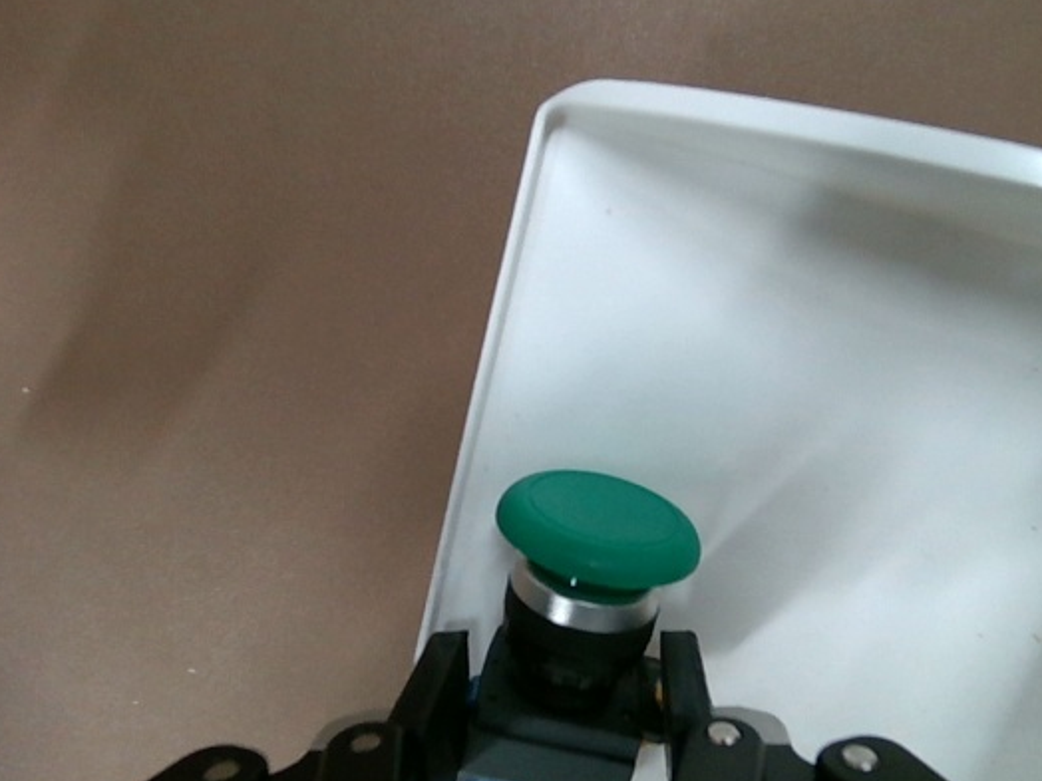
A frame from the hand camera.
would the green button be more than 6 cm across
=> no
